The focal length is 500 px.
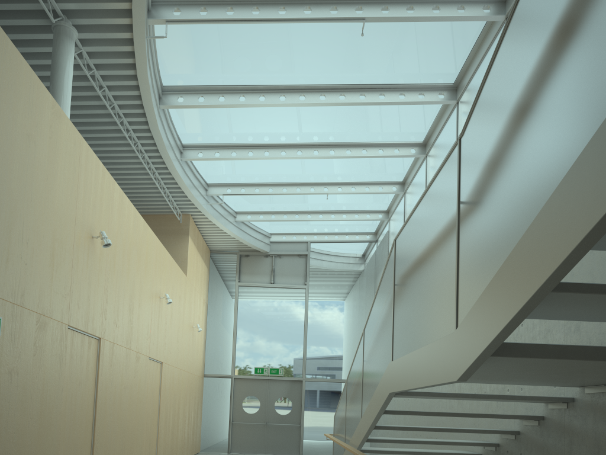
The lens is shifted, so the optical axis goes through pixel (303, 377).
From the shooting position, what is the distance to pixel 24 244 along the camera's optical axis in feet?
14.3

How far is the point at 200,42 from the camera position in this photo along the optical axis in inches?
255

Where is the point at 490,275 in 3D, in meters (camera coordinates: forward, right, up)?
(2.09, 0.78, 0.43)

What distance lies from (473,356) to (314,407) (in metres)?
11.9

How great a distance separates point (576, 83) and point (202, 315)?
485 inches

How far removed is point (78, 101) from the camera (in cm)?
684

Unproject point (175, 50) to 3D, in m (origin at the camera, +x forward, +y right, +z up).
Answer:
(6.60, -1.67, 4.29)

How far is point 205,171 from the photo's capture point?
10208mm

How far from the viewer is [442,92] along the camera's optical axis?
7.61 m

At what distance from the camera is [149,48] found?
247 inches

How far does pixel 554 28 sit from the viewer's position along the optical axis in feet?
5.41

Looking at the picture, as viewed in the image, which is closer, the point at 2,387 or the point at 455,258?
the point at 455,258

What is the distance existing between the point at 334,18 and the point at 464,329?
17.3 ft

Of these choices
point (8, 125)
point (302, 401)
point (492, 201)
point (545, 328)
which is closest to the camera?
point (492, 201)

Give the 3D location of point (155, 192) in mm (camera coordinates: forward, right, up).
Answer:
(10088, -2951, 3715)

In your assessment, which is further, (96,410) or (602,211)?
(96,410)

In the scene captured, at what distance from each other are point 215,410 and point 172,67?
875cm

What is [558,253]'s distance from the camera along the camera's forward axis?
1.53 m

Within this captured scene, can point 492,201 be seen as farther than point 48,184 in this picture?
No

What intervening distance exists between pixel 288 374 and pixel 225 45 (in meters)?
8.67

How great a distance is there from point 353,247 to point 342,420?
8283mm

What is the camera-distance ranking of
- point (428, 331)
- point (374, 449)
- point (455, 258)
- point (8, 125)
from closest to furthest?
point (455, 258) < point (428, 331) < point (8, 125) < point (374, 449)

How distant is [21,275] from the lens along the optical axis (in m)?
4.32
